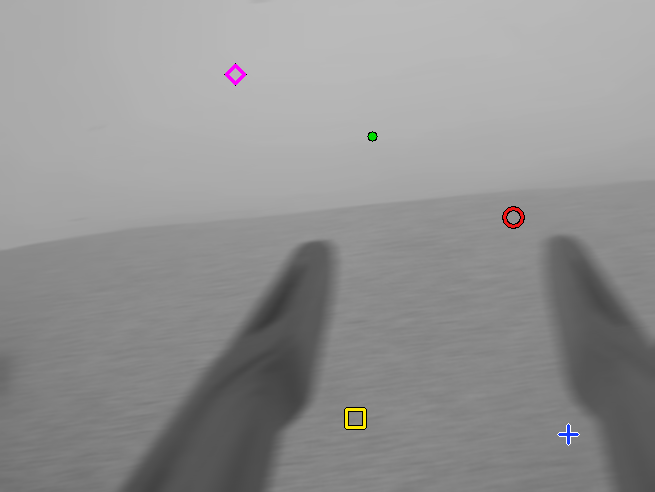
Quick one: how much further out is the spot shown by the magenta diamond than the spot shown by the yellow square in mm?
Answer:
My estimate is 352 mm.
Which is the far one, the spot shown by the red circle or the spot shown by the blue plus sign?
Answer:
The spot shown by the red circle lies farther out.
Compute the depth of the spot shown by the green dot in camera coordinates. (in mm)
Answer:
Looks like 631 mm.
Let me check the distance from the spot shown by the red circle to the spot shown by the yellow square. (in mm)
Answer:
I'd say 223 mm.
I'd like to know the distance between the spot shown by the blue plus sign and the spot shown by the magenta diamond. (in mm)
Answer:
approx 520 mm
